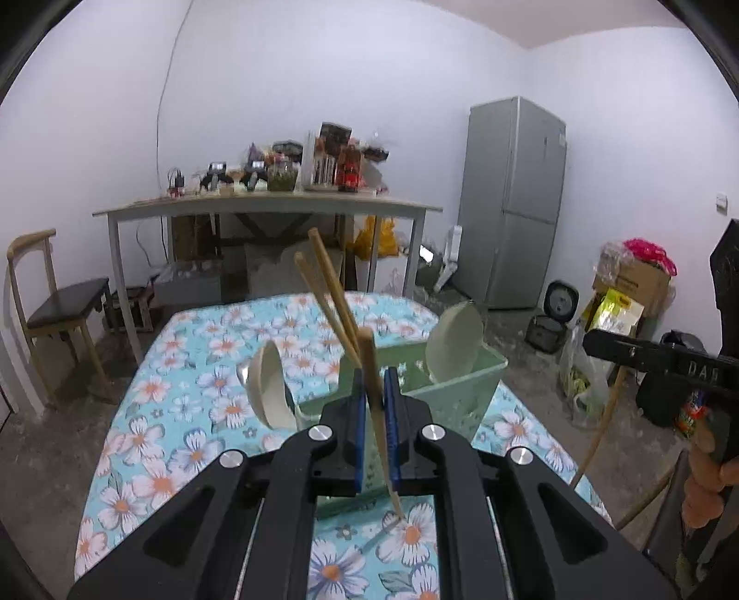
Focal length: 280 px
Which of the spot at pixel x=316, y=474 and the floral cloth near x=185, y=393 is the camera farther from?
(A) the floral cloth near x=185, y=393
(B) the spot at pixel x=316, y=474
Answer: (A)
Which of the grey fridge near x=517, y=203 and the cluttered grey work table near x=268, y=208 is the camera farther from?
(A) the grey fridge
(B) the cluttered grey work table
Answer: (A)
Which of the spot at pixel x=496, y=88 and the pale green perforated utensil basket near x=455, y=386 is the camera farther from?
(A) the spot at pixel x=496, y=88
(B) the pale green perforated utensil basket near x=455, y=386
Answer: (A)
